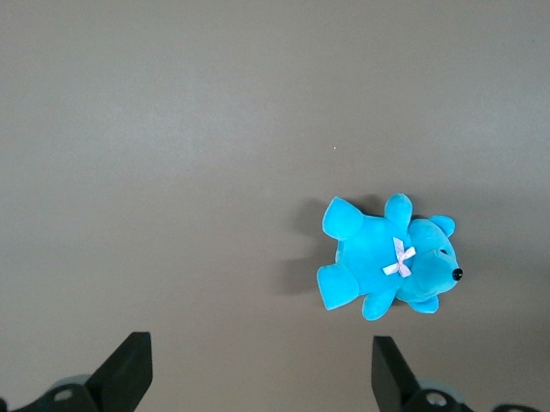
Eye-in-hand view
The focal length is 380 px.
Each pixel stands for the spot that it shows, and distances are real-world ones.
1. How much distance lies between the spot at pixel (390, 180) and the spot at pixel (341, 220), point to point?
Straight line: 9.4 centimetres.
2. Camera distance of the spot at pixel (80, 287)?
Looks like 58.2 centimetres.
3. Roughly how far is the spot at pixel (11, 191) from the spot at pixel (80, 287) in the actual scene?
Estimated: 17.6 centimetres.
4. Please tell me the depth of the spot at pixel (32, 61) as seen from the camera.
It's about 53.7 centimetres away.
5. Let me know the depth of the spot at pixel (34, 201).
The camera is 56.7 centimetres from the spot at pixel (34, 201).
